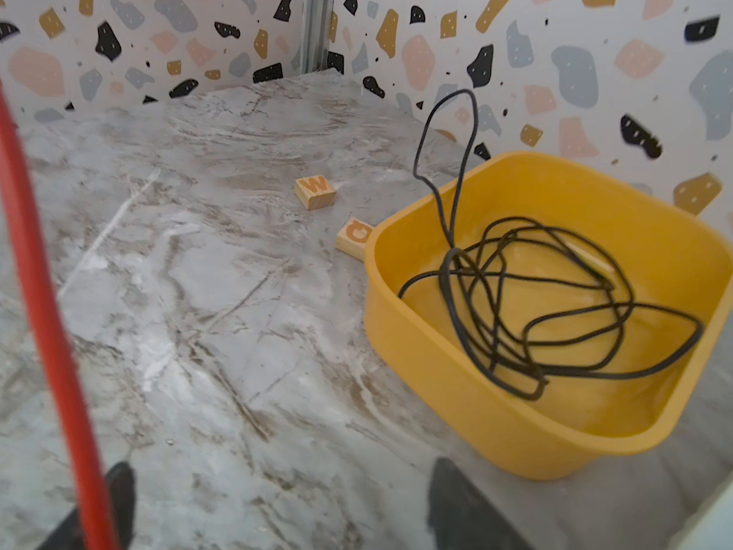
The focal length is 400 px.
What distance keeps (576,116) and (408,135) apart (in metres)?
0.17

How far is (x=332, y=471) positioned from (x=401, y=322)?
8.4cm

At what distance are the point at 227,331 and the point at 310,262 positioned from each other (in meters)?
0.09

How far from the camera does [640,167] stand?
420 mm

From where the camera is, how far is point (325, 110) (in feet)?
1.72

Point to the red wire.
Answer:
(13,189)

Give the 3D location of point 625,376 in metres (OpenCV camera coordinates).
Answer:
(0.131, 0.049, 0.248)

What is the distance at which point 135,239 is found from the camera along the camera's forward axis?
0.30m

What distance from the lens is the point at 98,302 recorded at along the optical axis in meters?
0.25

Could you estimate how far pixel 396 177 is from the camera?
0.44m

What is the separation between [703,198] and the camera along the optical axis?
39.9cm

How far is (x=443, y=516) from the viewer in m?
0.10

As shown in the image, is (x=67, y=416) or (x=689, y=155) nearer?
(x=67, y=416)

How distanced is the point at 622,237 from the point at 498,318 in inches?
5.79

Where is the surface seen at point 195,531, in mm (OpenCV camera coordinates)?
(-83, 115, 186)

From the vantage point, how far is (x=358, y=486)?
22.0 centimetres

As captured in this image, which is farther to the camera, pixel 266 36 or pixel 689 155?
pixel 266 36

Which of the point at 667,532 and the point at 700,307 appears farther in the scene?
the point at 700,307
